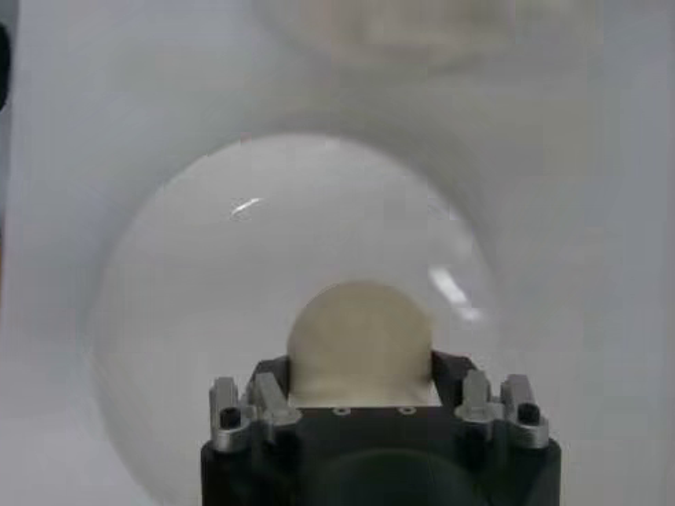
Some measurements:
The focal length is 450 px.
Operator: Which sits in front relative to the camera, the surface at x=69, y=151 or the surface at x=672, y=308?
(1) the surface at x=672, y=308
(2) the surface at x=69, y=151
Robot: 2
Operator: Does the surface at x=660, y=388 appear deeper in the image than the surface at x=138, y=281?
(1) Yes
(2) No
Robot: 1
Operator: Does the camera see the surface at x=668, y=215 from a shorter distance than the surface at x=168, y=385?
(1) Yes
(2) No
Robot: 2
